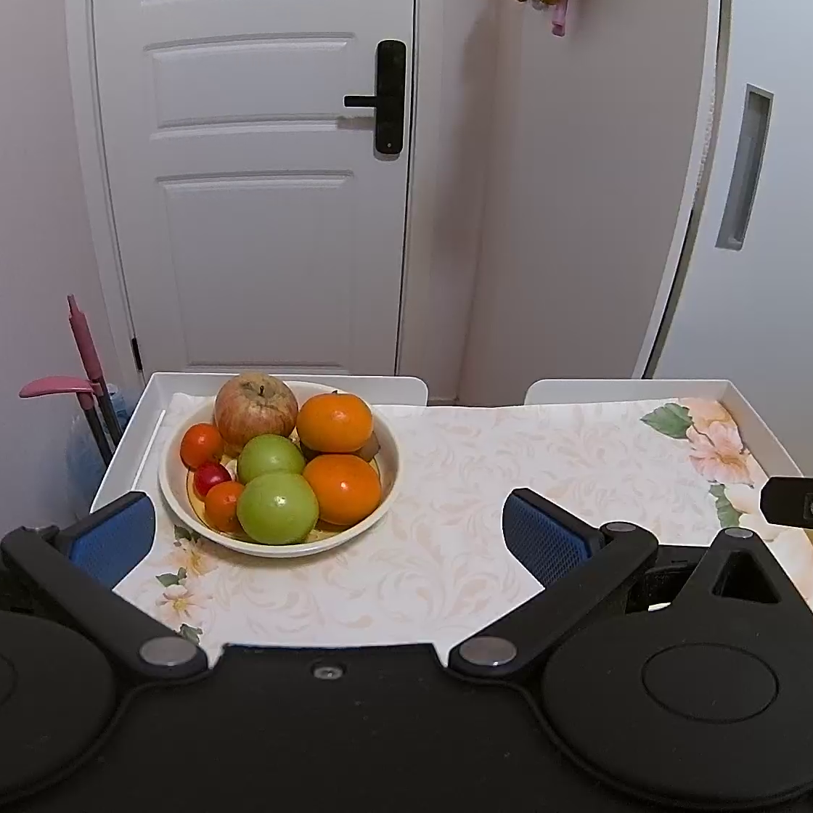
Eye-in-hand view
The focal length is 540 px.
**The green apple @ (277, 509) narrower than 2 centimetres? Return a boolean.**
false

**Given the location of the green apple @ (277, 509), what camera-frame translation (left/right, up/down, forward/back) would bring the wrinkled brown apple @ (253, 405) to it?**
right: 2.7 centimetres, then down: 6.5 centimetres, then back: 8.2 centimetres

